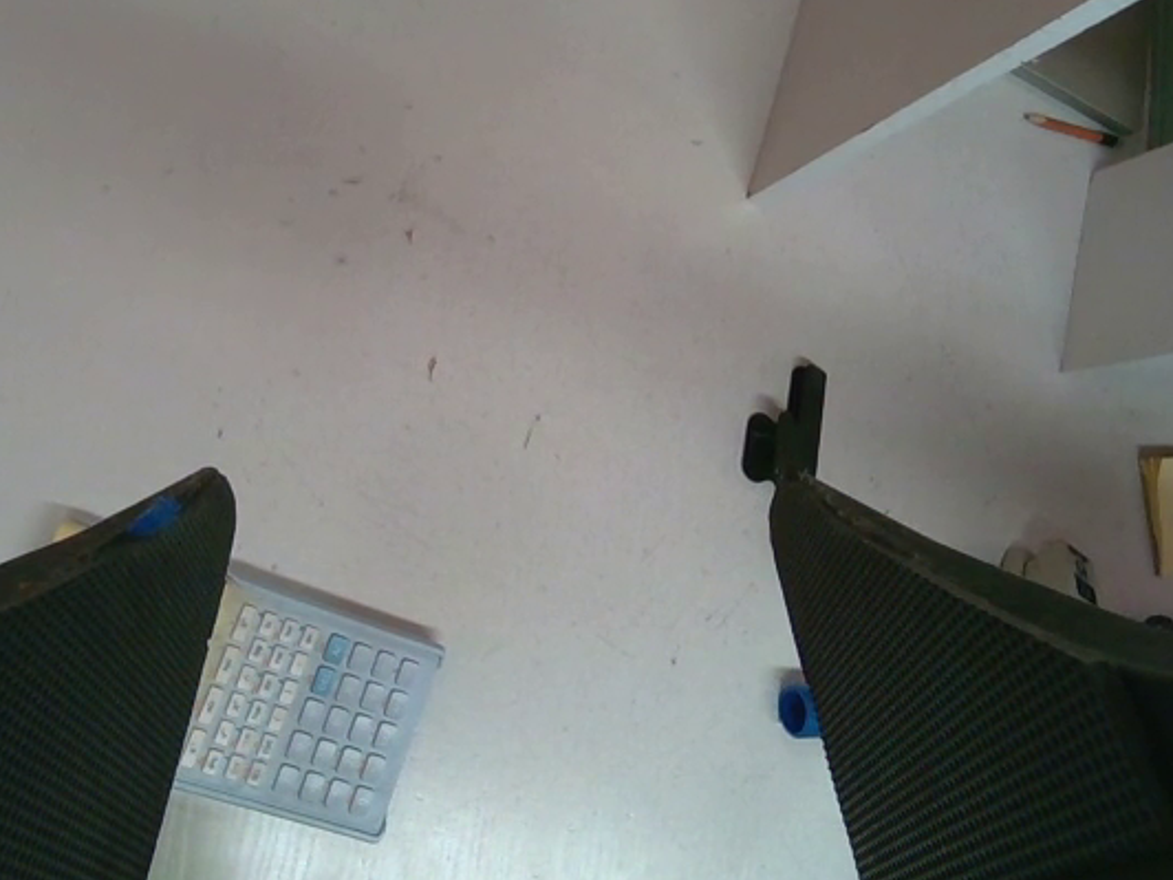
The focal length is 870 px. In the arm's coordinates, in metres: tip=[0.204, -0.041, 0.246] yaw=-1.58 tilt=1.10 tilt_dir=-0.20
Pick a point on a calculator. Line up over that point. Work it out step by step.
Calculator: at (316, 684)
Where the gripper would land: (305, 522)
Error right in the picture: about 0.006 m
Error up in the picture: about -0.065 m
Picture right, in the arm's axes = (cos(yaw), sin(yaw)) = (cos(-1.58), sin(-1.58)) = (-0.009, -1.000)
Picture up, in the arm's axes = (-sin(yaw), cos(yaw)) = (1.000, -0.009)
Move = error right * picture right + error up * picture up = 0.006 * (-0.009, -1.000) + (-0.065) * (1.000, -0.009) = (-0.065, -0.005) m
New position = tip + move = (0.204, -0.041) + (-0.065, -0.005) = (0.139, -0.046) m
Distance to move = sqrt((-0.065)^2 + (-0.005)^2) = 0.065 m
Lined up before the move (within 0.02 m)? 0.065 >= 0.02, so no
